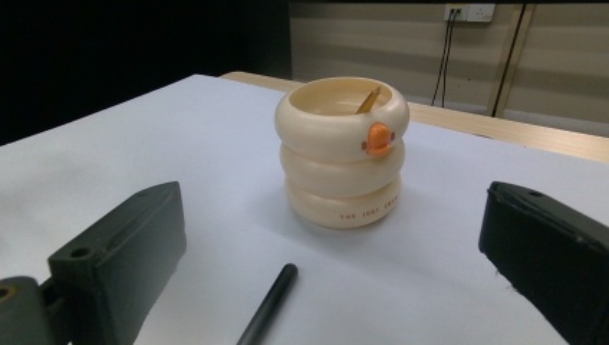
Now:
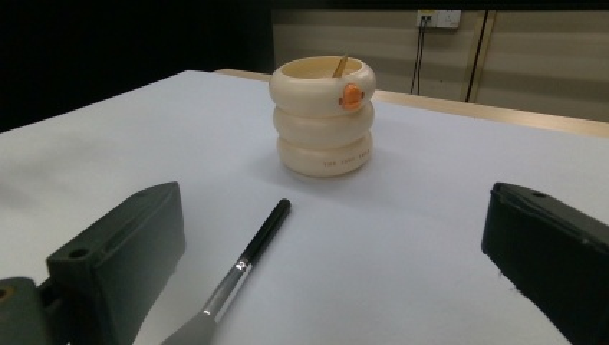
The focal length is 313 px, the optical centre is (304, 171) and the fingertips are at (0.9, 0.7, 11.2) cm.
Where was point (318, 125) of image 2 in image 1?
[334, 171]
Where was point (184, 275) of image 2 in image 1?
out of view
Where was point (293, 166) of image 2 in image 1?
[304, 213]
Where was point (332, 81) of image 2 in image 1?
[355, 118]
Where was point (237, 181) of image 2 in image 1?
[237, 229]
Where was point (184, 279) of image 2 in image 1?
out of view
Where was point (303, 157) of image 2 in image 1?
[316, 205]
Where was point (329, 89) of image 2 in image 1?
[351, 130]
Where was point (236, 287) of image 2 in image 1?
out of view
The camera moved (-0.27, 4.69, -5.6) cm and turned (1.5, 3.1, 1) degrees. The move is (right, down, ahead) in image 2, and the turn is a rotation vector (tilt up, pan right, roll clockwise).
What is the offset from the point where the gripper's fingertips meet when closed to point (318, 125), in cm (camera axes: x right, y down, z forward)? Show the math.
Same point in image 1: (334, 171)
Lens distortion: small
Without the rotation = (334, 171) rotated by (-1.5, -3.1, -1) degrees = (317, 179)
Parallax in y = 179 - 125 = 54 px
Pixels from centre = 179 - 171 = 8 px
Depth = (focal length × move down - pixels from centre × move ahead) / parallax = (313 × 4.69 - 8 × (-5.6)) / 54 = (1467.97 - (-44.8)) / 54 = 1512.77 / 54 = 28.0 cm
Right of the camera = (x - centre x) × depth / focal length = (318 - 304) × 28.0 / 313 = 1.3 cm
Down from the camera = (y - centre y) × depth / focal length = (125 - 171) × 28.0 / 313 = -4.1 cm
From the fingertips = (right, down, depth) - fingertips = (1.3, -4.1, 28.0) - (0.9, 0.7, 11.2) = (0.4, -4.8, 16.8) cm
Between the fingers? no
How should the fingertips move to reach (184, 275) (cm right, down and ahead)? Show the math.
Same point in image 1: out of view, so can't triangulate
Depth by eye ≈ 22.4 cm
Right of the camera = (x - centre x) × depth / focal length = (184 - 304) × 22.4 / 313 = -8.6 cm
Down from the camera = (y - centre y) × depth / focal length = (275 - 171) × 22.4 / 313 = 7.4 cm
From the fingertips = (right, down, depth) - fingertips = (-8.6, 7.4, 22.4) - (0.9, 0.7, 11.2) = (-9.5, 6.7, 11.2) cm
Between the fingers? no
